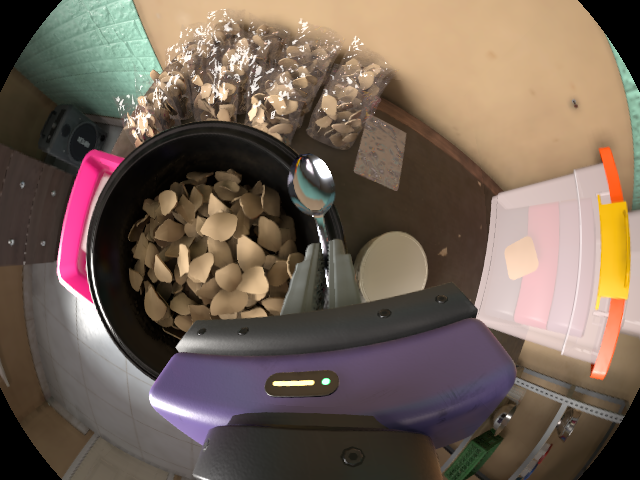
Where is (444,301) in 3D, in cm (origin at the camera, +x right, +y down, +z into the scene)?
(4.1, 2.0, 6.0)

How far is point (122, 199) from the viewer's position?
0.617 ft

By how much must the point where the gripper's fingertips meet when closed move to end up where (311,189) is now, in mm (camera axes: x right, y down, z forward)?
(-15, -61, 15)

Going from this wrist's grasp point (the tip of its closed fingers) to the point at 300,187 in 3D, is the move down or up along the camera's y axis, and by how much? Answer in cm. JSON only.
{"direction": "up", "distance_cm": 6.2}

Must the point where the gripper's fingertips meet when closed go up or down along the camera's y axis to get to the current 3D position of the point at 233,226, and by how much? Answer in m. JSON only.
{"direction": "up", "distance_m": 0.027}

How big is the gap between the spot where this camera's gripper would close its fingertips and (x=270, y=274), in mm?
92

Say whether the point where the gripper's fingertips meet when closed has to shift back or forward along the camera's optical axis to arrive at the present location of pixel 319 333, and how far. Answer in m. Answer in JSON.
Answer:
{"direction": "back", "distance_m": 0.123}

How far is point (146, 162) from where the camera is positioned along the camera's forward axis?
0.189 metres

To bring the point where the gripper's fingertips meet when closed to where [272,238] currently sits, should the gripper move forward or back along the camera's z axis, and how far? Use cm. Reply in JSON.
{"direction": "forward", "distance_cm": 6.1}

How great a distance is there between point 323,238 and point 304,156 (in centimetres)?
8.3

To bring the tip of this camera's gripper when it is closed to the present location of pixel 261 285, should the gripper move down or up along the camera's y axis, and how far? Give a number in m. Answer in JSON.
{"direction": "down", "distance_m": 0.038}

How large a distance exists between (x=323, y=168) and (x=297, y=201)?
41 mm

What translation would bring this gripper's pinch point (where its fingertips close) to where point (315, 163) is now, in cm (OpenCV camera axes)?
(-1.1, -8.7, 1.2)

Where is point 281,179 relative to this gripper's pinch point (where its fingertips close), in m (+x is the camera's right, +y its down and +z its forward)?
(-0.053, -0.085, 0.061)

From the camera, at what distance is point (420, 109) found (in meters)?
0.391

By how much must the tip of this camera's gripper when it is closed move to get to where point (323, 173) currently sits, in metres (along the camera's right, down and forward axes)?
(-0.003, -0.076, 0.012)

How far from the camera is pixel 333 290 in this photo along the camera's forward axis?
10.6 cm

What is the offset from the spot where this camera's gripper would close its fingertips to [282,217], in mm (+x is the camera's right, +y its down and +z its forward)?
(-56, -42, 92)

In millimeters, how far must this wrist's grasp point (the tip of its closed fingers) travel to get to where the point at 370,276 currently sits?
168

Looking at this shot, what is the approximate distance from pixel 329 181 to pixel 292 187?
0.115 ft
